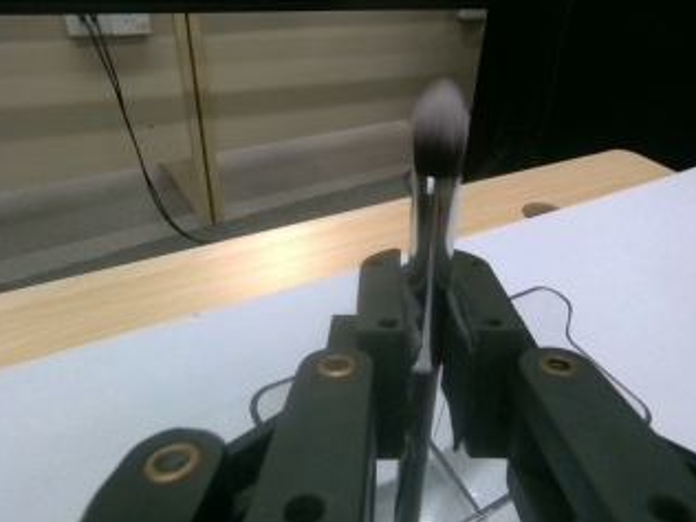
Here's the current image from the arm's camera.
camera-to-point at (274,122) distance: 1.5m
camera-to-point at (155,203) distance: 1.5m
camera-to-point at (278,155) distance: 1.7m
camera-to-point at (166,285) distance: 0.4m
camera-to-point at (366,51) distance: 1.5m
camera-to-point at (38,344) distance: 0.3m
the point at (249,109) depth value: 1.4m
